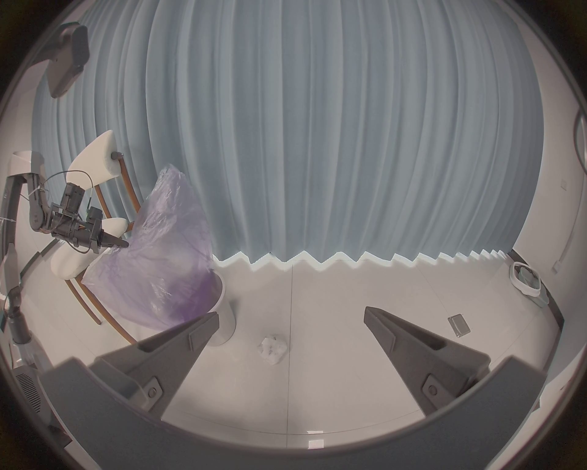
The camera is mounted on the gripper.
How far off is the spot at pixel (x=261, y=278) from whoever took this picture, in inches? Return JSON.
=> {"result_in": 30.2}
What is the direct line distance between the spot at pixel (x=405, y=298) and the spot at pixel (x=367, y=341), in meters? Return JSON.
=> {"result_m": 0.286}
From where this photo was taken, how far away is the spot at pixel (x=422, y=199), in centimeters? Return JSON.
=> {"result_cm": 60.0}
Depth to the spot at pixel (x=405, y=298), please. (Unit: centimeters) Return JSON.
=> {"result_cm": 59.9}
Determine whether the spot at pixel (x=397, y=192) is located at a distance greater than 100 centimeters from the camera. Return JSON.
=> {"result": false}
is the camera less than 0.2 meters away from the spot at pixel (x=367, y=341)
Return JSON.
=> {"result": false}
